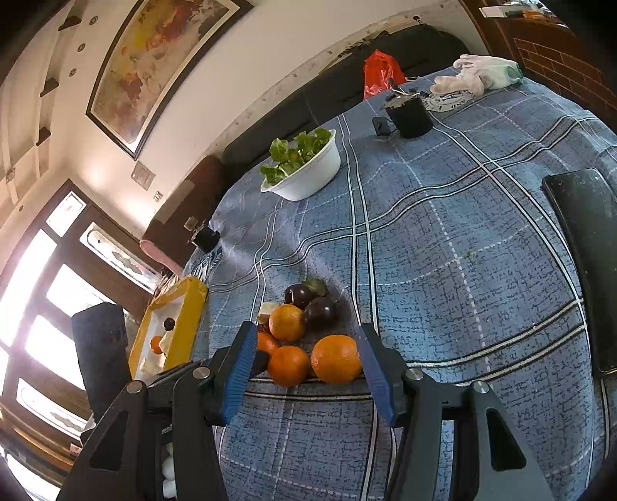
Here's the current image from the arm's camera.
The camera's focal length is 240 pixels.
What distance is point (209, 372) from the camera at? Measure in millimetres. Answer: 76
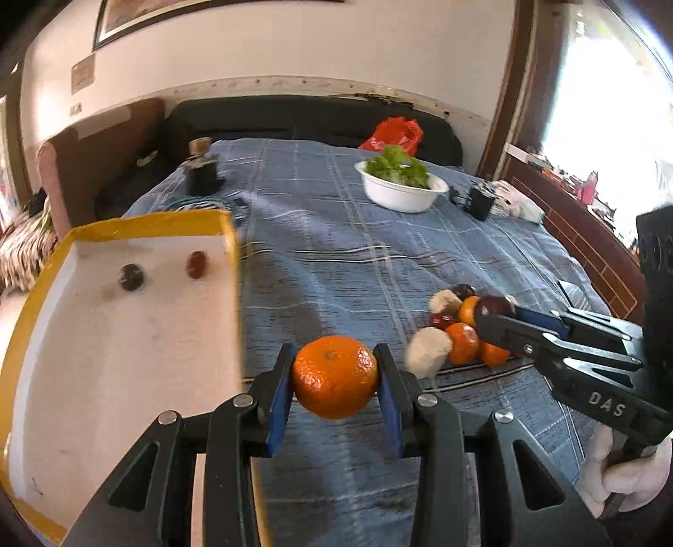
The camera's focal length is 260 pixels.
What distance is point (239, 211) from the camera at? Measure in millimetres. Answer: 329
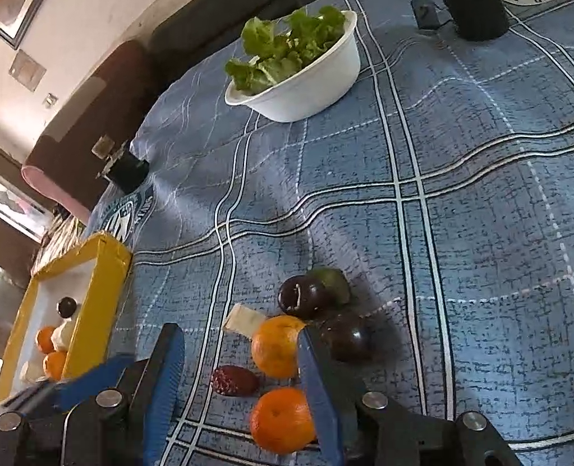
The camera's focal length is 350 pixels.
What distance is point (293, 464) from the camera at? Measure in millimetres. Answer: 148
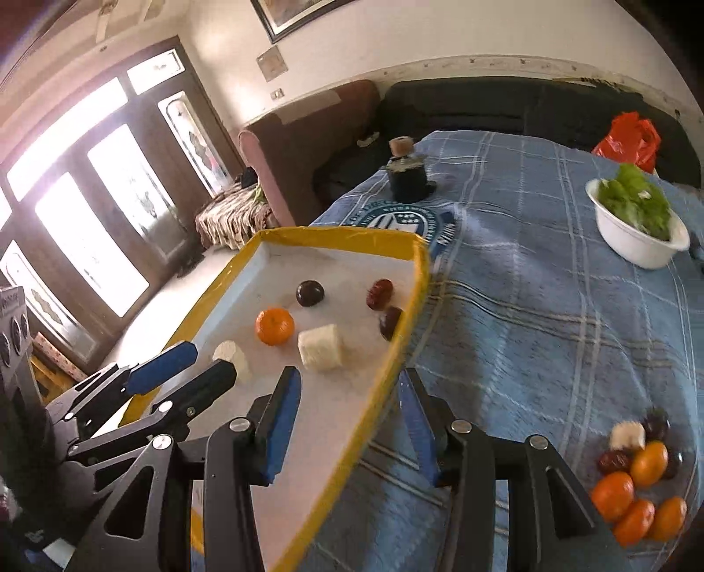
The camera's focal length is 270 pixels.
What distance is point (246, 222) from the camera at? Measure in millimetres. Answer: 1647
